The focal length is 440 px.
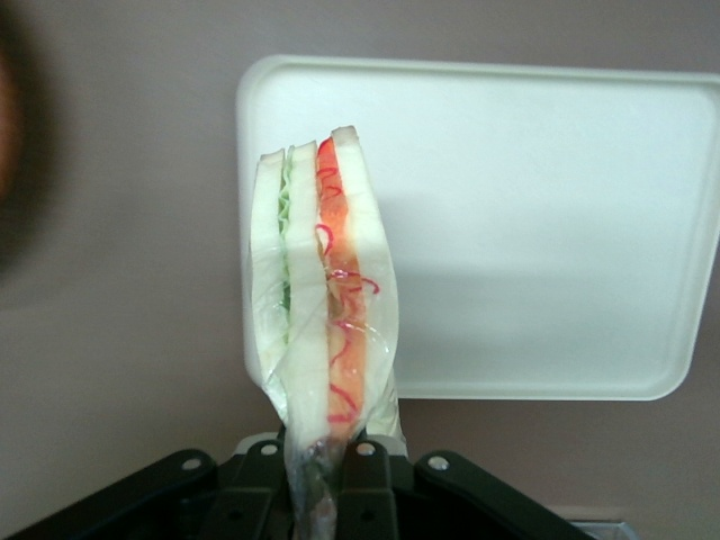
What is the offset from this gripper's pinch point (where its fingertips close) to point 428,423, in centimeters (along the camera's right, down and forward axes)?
(7.1, 8.1, 23.0)

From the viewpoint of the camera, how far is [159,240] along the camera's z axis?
0.346 m

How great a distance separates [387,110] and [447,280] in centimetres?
14.2

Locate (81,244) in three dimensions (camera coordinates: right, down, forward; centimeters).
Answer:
(-22.4, -2.5, 34.4)

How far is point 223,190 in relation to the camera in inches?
13.36

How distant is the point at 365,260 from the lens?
0.521 feet

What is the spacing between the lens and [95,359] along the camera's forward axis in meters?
0.369

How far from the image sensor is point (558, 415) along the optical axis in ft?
1.295

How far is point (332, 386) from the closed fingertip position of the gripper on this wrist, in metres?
0.033

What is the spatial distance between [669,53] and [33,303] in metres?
0.535

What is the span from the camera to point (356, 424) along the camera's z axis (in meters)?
0.129

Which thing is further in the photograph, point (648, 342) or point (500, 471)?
point (500, 471)

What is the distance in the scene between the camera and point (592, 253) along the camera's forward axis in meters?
0.359

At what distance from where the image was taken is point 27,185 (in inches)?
13.02

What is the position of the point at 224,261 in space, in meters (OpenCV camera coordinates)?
(-0.112, -0.012, 0.353)

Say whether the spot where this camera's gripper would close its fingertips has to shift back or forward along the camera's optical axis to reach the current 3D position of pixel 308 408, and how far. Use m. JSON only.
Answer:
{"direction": "back", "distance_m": 0.030}

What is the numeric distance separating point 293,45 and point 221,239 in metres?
0.155

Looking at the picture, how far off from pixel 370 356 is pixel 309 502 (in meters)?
0.046

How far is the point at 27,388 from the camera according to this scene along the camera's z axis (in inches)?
14.73

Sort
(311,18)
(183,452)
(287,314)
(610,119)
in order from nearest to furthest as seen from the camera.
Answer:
(183,452) < (287,314) < (311,18) < (610,119)

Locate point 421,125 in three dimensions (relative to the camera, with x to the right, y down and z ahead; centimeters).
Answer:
(4.4, -11.4, 33.1)

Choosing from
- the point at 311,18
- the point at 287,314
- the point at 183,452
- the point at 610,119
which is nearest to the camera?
the point at 183,452

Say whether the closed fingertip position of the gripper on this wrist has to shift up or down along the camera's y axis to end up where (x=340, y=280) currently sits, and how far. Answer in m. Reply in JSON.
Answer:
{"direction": "up", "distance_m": 0.051}

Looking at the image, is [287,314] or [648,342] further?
[648,342]

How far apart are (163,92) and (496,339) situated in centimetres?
32.8

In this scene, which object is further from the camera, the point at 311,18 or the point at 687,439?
the point at 687,439

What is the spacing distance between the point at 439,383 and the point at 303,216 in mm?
256
